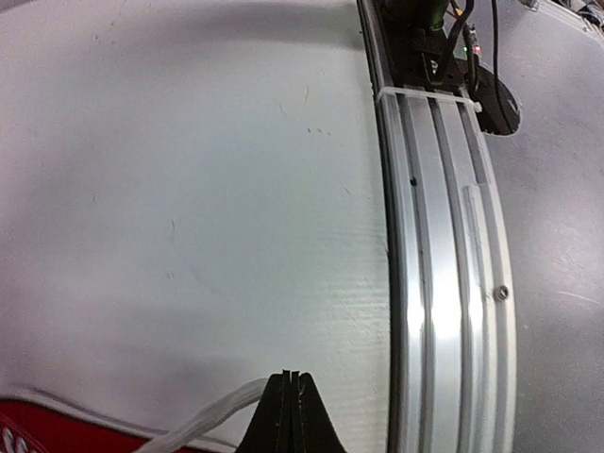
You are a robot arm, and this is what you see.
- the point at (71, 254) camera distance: 7.9 in
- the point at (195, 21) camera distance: 11.4 in
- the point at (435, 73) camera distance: 9.7 in
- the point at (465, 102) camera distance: 9.9 in
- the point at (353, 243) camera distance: 8.5 in
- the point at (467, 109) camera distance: 9.8 in
